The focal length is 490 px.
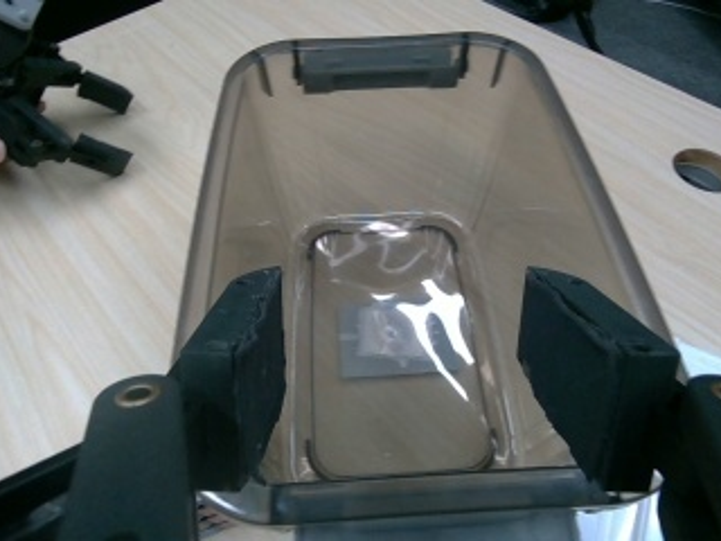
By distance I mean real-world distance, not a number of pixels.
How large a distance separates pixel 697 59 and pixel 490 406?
69.60 inches

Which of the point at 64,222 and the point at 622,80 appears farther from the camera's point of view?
the point at 622,80

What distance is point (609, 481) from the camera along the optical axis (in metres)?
0.074

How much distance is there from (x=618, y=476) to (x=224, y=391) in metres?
0.060

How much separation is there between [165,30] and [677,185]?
51.1 cm

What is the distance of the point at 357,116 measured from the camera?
302 millimetres

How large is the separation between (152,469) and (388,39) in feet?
0.871

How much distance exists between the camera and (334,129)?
12.11 inches

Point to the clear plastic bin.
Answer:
(255, 145)

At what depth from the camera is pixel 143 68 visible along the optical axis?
479 mm

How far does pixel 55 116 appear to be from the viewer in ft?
1.438

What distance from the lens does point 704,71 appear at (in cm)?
150.8

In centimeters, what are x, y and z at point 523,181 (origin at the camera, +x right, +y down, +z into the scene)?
(8.7, -4.7, 26.0)

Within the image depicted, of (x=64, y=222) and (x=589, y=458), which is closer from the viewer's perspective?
(x=589, y=458)

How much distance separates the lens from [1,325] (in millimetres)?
316

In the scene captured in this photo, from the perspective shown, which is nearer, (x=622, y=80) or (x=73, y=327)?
(x=73, y=327)

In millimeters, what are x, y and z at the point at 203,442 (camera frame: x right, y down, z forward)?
(-23, 25, 71)

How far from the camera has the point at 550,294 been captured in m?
0.088
